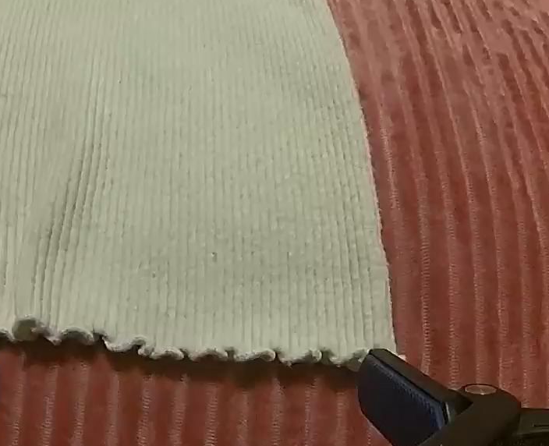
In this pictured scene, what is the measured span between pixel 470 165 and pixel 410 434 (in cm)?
17.7

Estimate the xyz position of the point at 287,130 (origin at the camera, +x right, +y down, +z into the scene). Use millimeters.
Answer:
(6, -41, 255)

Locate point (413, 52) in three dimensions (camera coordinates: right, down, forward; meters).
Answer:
(0.075, -0.088, 0.292)

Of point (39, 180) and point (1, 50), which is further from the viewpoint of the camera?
point (1, 50)

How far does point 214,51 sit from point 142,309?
0.441 feet

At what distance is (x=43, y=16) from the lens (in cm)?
28.3

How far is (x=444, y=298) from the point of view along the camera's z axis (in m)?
0.236

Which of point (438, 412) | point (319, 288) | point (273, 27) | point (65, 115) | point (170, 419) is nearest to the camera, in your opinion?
point (438, 412)

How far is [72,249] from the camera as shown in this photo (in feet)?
0.736

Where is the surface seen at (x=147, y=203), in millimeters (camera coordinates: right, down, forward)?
(-52, -8, 236)

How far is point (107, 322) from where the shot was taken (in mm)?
214

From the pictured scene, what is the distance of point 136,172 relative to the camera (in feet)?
0.794

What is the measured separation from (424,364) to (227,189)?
10.8 centimetres

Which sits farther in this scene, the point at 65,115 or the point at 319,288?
the point at 65,115

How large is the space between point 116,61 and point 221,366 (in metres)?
0.156

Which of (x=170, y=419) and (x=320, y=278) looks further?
(x=320, y=278)

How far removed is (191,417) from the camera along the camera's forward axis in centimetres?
20.5

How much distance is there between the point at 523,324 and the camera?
0.237m

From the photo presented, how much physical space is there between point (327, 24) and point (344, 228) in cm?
11.8

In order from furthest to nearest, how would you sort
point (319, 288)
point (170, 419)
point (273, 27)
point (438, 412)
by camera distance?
1. point (273, 27)
2. point (319, 288)
3. point (170, 419)
4. point (438, 412)

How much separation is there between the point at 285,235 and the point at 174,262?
46mm

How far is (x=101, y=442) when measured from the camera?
0.643ft

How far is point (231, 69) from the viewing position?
272 mm
